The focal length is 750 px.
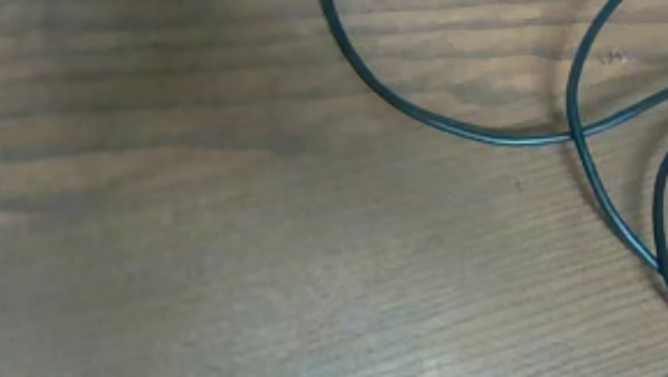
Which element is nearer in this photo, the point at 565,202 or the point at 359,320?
the point at 359,320

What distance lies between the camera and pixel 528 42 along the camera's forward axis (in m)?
0.324

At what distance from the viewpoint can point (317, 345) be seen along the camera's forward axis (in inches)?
11.17

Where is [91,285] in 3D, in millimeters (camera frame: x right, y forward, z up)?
(-83, 280, -34)

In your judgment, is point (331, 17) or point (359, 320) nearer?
point (359, 320)

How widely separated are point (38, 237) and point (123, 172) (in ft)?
0.117

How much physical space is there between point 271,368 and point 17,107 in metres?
0.132

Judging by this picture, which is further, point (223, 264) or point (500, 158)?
point (500, 158)

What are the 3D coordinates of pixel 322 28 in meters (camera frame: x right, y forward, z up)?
(-0.004, 0.314, 0.066)

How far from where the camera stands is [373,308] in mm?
289

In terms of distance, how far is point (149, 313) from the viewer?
0.280 metres

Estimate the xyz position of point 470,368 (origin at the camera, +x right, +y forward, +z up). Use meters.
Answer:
(0.053, 0.288, -0.070)

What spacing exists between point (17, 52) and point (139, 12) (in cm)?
4.6

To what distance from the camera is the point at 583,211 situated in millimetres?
308

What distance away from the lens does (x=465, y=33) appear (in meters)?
0.322

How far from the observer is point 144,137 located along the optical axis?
0.968 ft

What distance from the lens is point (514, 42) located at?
1.061ft

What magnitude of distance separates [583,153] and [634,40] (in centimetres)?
6.8

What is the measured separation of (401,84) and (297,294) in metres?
0.096

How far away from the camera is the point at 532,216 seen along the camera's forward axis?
30.5cm
